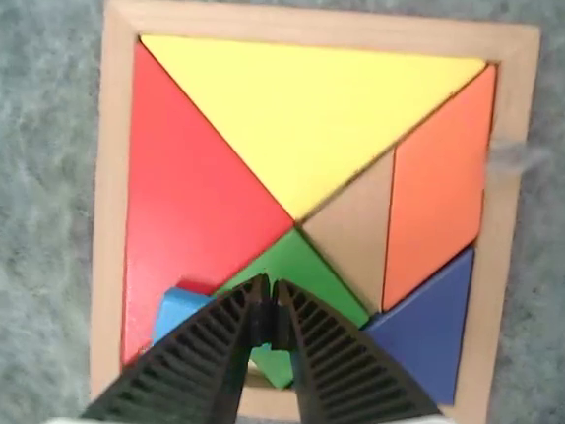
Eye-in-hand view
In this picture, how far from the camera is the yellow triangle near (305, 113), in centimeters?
13.8

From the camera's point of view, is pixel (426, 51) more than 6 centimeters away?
yes

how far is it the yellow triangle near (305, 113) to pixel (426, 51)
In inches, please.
1.6

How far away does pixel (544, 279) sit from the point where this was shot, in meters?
0.138

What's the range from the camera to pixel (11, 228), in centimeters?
15.2

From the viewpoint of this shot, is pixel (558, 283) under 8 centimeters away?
no

